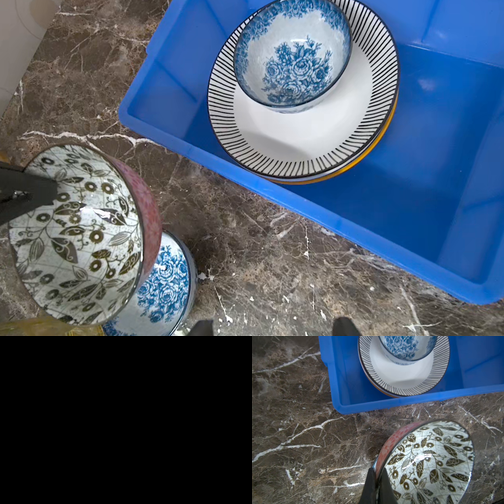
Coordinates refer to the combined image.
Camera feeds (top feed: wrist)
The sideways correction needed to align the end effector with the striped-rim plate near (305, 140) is 4 centimetres to the right.
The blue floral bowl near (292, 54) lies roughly 28 centimetres from the fingertips.
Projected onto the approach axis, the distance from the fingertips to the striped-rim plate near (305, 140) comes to 21 centimetres.
